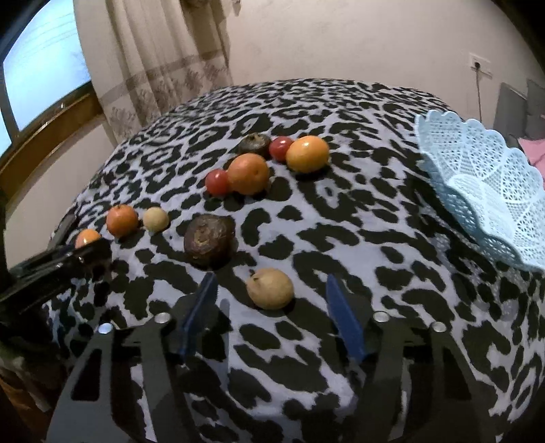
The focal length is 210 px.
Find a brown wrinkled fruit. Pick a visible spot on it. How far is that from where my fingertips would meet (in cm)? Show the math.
Where the fingertips would meet: at (271, 281), depth: about 12.9 cm
Brown wrinkled fruit: at (208, 240), depth: about 14.8 cm
Forward = object depth - fingertip depth = 14.8 - 12.9 = 1.9 cm
Right of the fingertips: about -4.6 cm
Down from the fingertips: about -2.4 cm
Total distance = sqrt(forward^2 + right^2 + down^2) = sqrt(1.9^2 + (-4.6)^2 + (-2.4)^2) = 5.5 cm
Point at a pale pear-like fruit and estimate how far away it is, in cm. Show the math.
Position in the image: (270, 288)
Opposite edges: (254, 303), (286, 274)
Apparent size = sqrt((286 - 254)^2 + (303 - 274)^2) = 43 px
Actual size: about 2.6 cm
Depth = focal length * actual size / apparent size = 210 * 2.6 / 43 = 12.7 cm
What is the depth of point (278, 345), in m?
0.108
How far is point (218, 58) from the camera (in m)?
0.955
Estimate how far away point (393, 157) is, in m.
0.198
